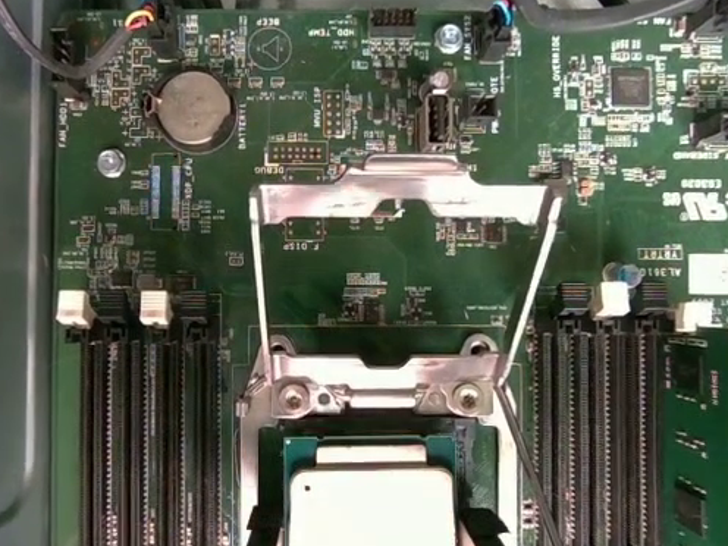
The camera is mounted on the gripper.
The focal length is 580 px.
If I'm looking through this camera, how far away is the cpu at (373, 537) in centimeters? Round it. Digits only.

14

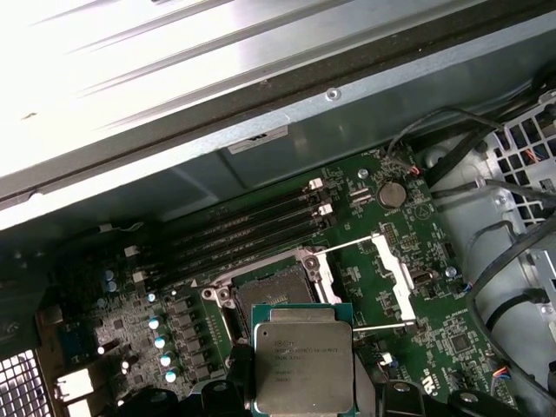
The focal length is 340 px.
If I'm looking through this camera, how far away is pixel (199, 42) in centimeters? Round it. Digits only.

31

